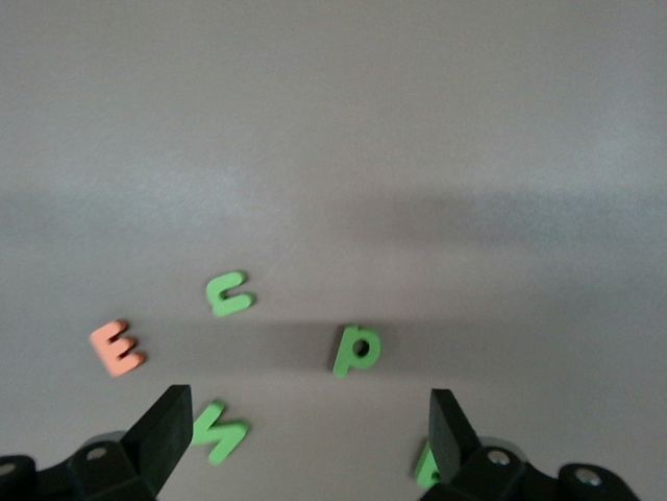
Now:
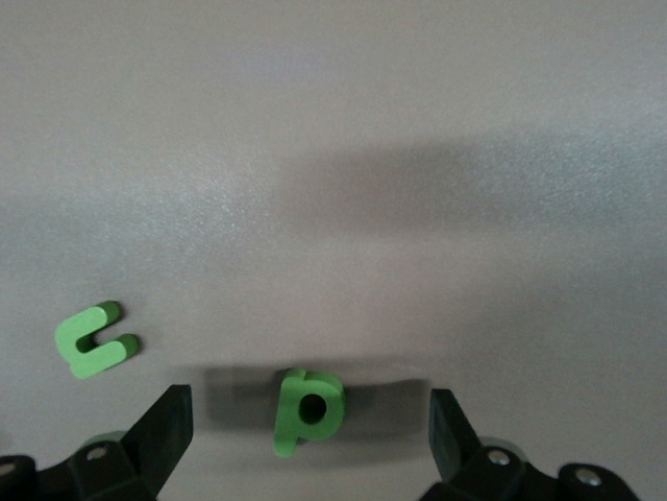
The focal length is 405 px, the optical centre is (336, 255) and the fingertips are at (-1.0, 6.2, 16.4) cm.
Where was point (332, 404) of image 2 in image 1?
[374, 347]
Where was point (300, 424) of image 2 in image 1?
[352, 357]
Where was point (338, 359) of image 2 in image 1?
[379, 320]
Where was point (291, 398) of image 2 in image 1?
[348, 341]
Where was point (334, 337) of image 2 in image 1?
[378, 307]
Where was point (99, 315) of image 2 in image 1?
[236, 278]
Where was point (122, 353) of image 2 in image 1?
[246, 303]
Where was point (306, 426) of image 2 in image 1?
[356, 359]
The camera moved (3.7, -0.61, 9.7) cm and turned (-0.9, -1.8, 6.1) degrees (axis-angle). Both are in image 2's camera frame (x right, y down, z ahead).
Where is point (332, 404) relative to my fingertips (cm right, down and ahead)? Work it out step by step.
In image 1: (374, 347)
Lens distortion: small
Without the rotation = (374, 347) rotated by (0.9, 1.8, -6.1) degrees = (396, 335)
Disparity in y = 335 − 404 = -69 px
Pixels from centre = 335 − 255 = 80 px
Depth = (focal length × move down − pixels from centre × move ahead) / disparity = (405 × (-0.61) − 80 × 9.7) / (-69) = (-247.05 − 776) / (-69) = -1023.05 / (-69) = 14.8 cm
Right of the camera = (x − centre x) × depth / focal length = (332 − 336) × 14.8 / 405 = -0.1 cm
Down from the camera = (y − centre y) × depth / focal length = (404 − 255) × 14.8 / 405 = 5.4 cm
Offset = (right, down, depth) − fingertips = (-0.1, 5.4, 14.8) − (-1.0, 6.2, 16.4) = (0.9, -0.8, -1.6) cm
Is that point where the fingertips would close? yes
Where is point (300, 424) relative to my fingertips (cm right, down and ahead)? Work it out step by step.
In image 1: (352, 357)
Lens distortion: small
Without the rotation = (352, 357) rotated by (0.9, 1.8, -6.1) degrees = (375, 348)
Disparity in y = 348 − 424 = -76 px
Pixels from centre = 348 − 255 = 93 px
Depth = (focal length × move down − pixels from centre × move ahead) / disparity = (405 × (-0.61) − 93 × 9.7) / (-76) = (-247.05 − 902.1) / (-76) = -1149.15 / (-76) = 15.1 cm
Right of the camera = (x − centre x) × depth / focal length = (300 − 336) × 15.1 / 405 = -1.3 cm
Down from the camera = (y − centre y) × depth / focal length = (424 − 255) × 15.1 / 405 = 6.3 cm
Offset = (right, down, depth) − fingertips = (-1.3, 6.3, 15.1) − (-1.0, 6.2, 16.4) = (-0.3, 0.1, -1.3) cm
Is that point where the fingertips would close? yes
